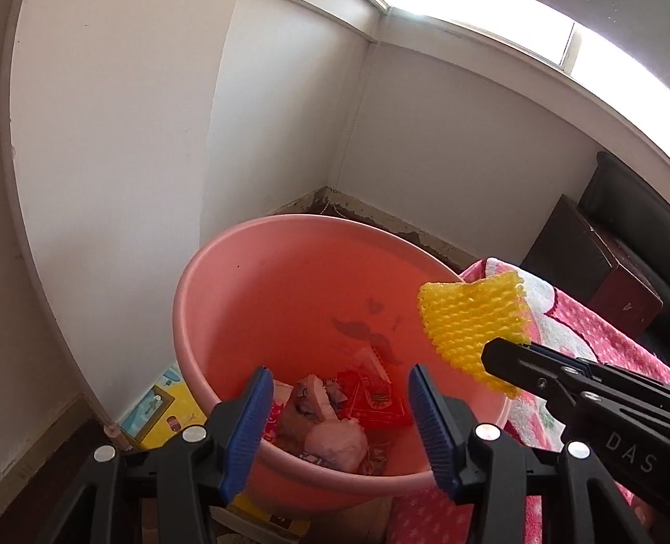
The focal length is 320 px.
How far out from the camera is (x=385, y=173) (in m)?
1.374

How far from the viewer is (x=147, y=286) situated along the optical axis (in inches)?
16.60

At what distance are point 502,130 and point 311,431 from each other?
4.100 ft

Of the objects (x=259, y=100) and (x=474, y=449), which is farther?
(x=259, y=100)

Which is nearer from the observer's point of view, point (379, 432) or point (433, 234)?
point (379, 432)

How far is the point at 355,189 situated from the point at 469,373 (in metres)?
1.386

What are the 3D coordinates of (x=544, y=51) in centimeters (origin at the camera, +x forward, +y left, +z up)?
(85.7, -82.3, 90.8)

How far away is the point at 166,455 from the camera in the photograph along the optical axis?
0.209 feet

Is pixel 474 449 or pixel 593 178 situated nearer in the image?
pixel 474 449

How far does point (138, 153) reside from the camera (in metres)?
0.306

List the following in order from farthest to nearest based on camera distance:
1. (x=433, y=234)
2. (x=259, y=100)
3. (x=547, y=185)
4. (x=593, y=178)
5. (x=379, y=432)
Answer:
(x=433, y=234)
(x=547, y=185)
(x=593, y=178)
(x=259, y=100)
(x=379, y=432)

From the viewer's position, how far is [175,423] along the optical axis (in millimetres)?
315

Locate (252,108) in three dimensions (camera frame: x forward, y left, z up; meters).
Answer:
(0.775, 0.226, 0.446)

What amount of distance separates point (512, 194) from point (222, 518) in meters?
1.394

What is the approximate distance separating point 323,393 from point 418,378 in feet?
0.788

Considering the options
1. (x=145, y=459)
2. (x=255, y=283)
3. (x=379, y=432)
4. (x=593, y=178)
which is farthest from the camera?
(x=593, y=178)

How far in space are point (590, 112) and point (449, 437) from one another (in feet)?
4.476

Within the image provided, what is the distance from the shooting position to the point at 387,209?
1460mm

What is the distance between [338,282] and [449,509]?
0.223 meters

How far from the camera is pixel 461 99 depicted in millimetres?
1068

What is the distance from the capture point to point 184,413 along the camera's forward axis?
32.7cm

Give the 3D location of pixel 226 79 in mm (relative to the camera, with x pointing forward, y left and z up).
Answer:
(629, 256, 454)

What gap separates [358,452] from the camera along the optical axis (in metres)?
0.270
